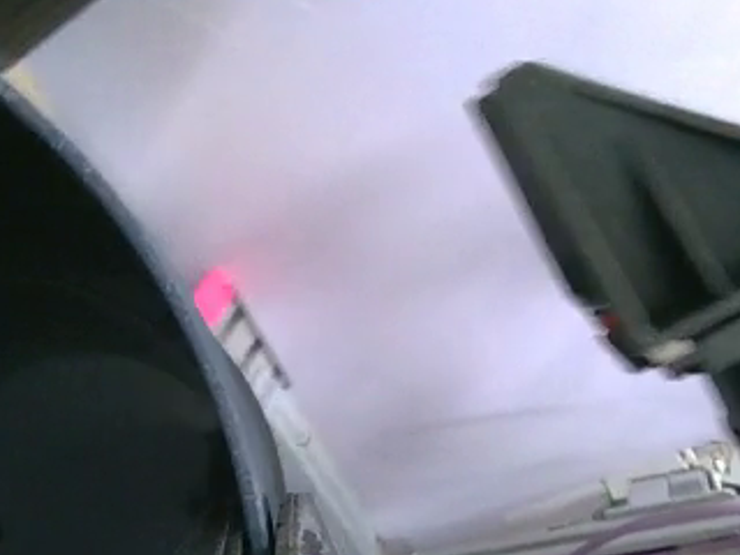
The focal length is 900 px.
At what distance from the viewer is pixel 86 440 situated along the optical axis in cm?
19.1

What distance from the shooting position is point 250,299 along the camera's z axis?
71.4cm

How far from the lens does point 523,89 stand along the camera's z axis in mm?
236

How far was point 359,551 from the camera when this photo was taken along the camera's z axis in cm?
76.7

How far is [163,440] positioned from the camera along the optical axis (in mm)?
188

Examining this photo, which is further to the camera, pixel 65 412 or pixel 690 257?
pixel 690 257

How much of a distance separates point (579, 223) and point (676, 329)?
0.122 feet

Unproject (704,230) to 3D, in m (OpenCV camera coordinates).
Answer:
(0.085, -0.012, 0.236)

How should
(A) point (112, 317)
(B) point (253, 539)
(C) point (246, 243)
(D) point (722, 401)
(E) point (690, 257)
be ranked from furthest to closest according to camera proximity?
1. (C) point (246, 243)
2. (D) point (722, 401)
3. (E) point (690, 257)
4. (A) point (112, 317)
5. (B) point (253, 539)

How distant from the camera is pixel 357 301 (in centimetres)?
69.2

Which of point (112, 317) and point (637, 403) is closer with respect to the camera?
point (112, 317)

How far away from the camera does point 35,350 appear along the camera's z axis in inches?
7.61

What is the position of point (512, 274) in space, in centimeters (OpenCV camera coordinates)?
(10.1, -0.1, 65.5)

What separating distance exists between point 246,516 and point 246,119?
0.546 metres

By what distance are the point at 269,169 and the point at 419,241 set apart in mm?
119

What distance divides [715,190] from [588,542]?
537 mm

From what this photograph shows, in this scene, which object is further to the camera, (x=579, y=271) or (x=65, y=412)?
(x=579, y=271)

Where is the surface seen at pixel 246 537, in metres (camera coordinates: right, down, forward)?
(-0.016, 0.034, 0.114)

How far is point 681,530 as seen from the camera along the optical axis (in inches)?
26.46

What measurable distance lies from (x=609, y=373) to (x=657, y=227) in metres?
0.469

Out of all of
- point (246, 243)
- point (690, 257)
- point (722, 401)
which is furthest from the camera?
point (246, 243)

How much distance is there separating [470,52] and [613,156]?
0.361 m

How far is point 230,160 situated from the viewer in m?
0.655
